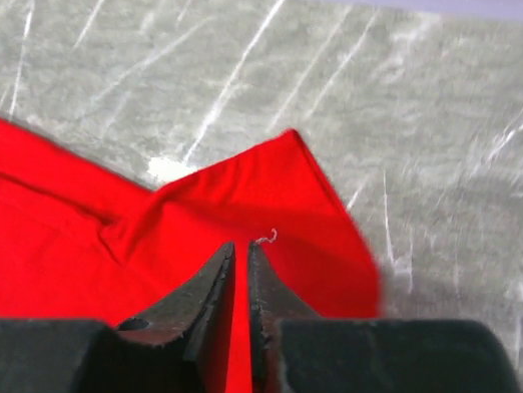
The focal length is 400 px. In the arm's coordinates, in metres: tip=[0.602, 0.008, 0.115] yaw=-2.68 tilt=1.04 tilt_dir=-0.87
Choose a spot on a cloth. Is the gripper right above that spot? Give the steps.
Cloth: at (38, 233)
Going straight down, the gripper lands at: (303, 252)
Error right in the image ≈ -0.220 m
Error up in the image ≈ 0.013 m
Image right, in the arm's axes = (cos(yaw), sin(yaw)) = (cos(-2.68), sin(-2.68)) = (-0.895, -0.445)
Image up, in the arm's axes = (-sin(yaw), cos(yaw)) = (0.445, -0.895)
Move = error right · image right + error up · image up = -0.220 · (-0.895, -0.445) + 0.013 · (0.445, -0.895) = (0.203, 0.086) m
Target = tip + move = (0.602, 0.008) + (0.203, 0.086) = (0.805, 0.094) m
Length of the move = √(0.203² + 0.086²) = 0.220 m
Lined up (within 0.02 m)? 0.220 ≥ 0.02, so no
